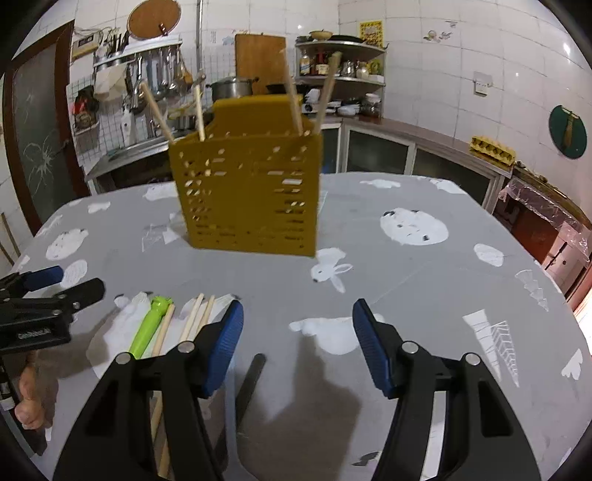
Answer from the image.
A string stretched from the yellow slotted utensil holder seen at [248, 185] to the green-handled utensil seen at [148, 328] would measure 17 cm.
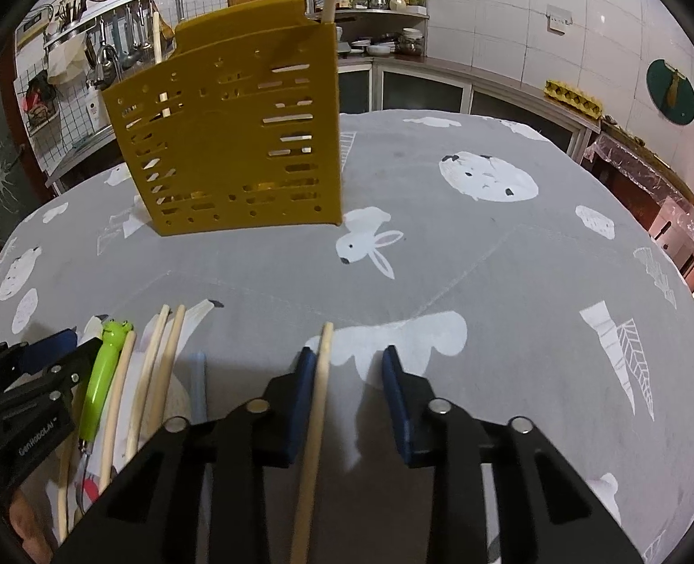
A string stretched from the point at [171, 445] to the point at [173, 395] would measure 7 cm.
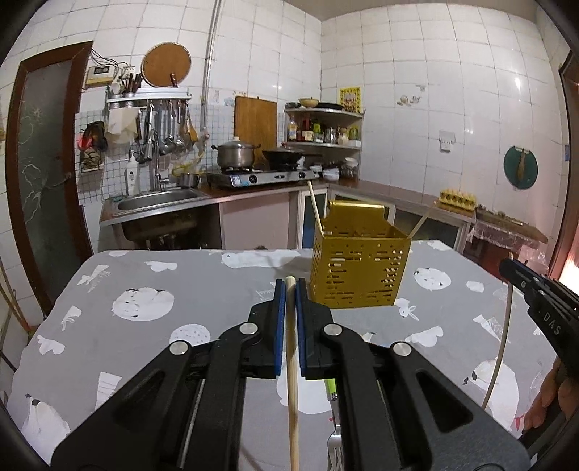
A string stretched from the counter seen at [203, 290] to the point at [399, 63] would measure 230 cm.
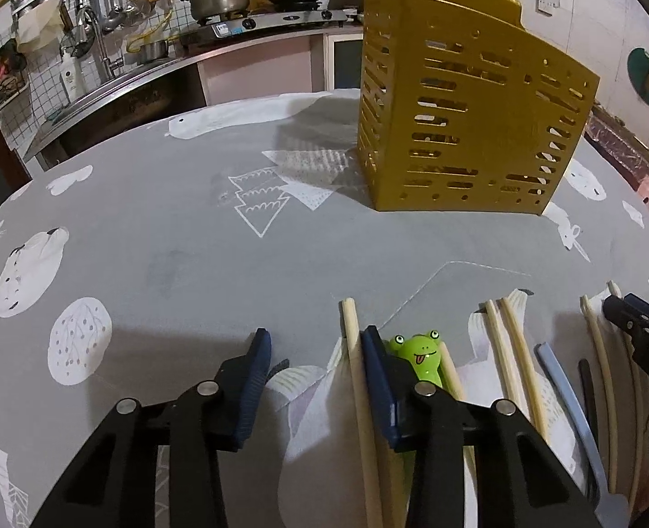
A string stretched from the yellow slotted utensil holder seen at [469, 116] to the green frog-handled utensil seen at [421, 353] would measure 12 cm.
